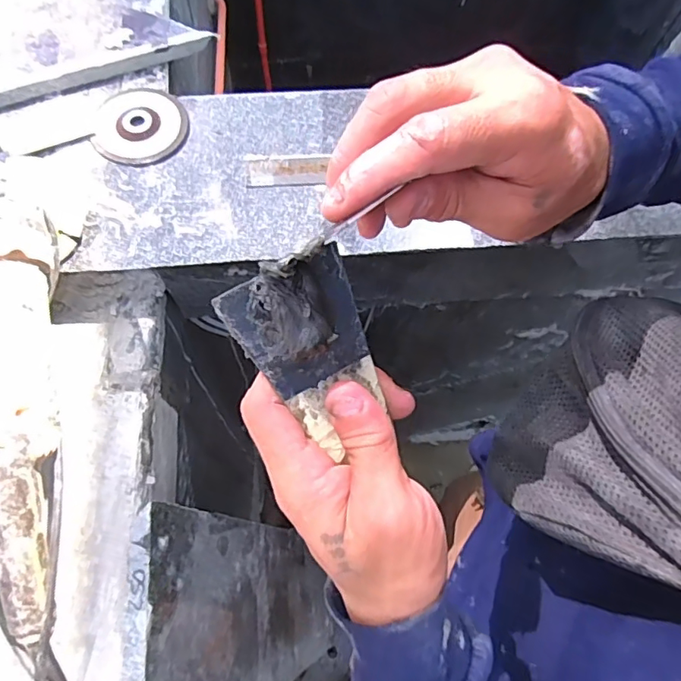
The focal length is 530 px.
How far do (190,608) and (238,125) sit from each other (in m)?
0.46

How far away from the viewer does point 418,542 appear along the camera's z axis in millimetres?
212

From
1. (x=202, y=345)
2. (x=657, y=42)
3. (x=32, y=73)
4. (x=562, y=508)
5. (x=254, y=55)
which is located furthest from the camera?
(x=254, y=55)

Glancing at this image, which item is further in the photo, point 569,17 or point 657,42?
point 569,17

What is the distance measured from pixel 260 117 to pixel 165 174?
0.392 feet

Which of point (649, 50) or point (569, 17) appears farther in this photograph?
point (569, 17)

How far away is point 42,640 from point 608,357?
0.42 m

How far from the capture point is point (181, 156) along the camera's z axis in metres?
0.52

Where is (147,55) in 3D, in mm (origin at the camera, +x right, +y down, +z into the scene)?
(-205, -304, 551)

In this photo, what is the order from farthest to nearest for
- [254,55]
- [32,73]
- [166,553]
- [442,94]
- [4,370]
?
[254,55] > [32,73] > [166,553] > [4,370] > [442,94]

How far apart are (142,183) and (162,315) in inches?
5.12

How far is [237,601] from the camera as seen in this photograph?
1.832 feet

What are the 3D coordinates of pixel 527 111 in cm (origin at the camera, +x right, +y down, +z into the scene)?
(6.5, -8.0, 18.9)

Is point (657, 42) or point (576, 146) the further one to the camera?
point (657, 42)

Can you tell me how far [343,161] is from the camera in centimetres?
20.6

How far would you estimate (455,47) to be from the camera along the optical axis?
1.94m

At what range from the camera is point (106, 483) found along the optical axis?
0.44 m

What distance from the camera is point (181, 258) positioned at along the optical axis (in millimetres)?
478

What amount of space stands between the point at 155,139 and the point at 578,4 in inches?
75.62

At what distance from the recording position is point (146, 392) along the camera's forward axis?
47.6 centimetres

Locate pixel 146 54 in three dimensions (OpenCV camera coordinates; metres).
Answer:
(-0.207, -0.304, 0.549)

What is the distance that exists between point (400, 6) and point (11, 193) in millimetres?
1724

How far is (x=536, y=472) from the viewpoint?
303 millimetres
